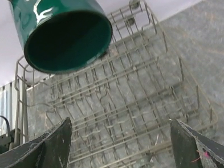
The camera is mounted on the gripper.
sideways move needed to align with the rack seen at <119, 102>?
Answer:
0.6 centimetres to the left
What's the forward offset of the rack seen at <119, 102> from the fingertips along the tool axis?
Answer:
28.3 centimetres
